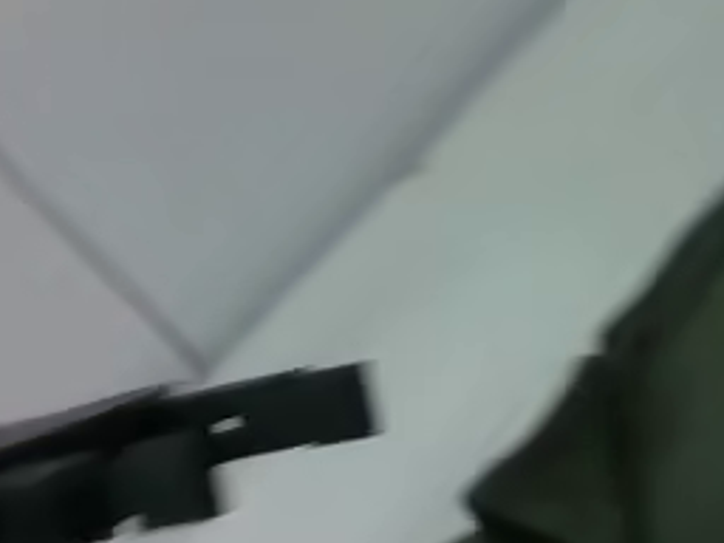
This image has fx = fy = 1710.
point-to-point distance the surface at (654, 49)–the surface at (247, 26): 10 inches
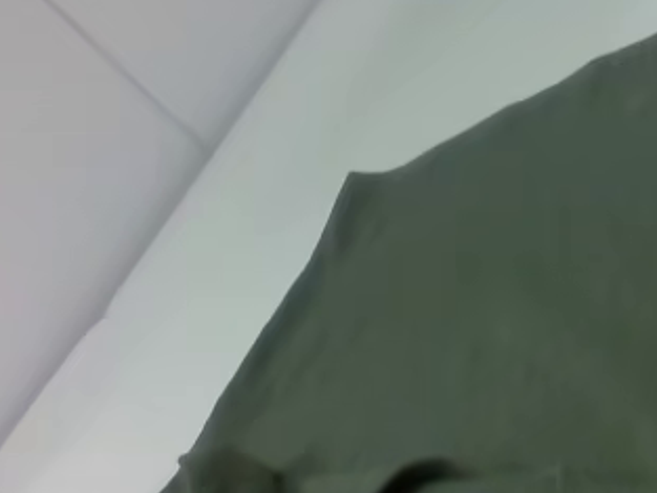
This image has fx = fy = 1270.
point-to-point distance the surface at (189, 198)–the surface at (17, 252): 6 inches
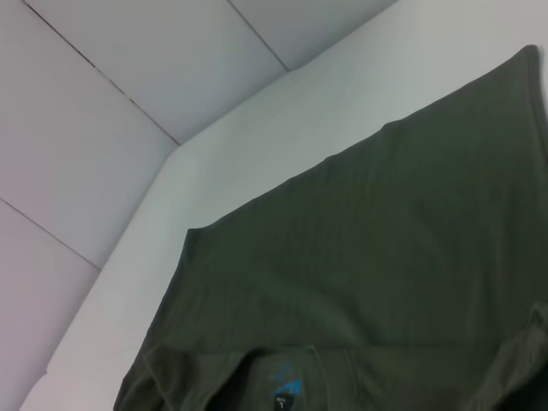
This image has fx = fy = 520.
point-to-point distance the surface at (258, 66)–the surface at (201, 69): 5 inches
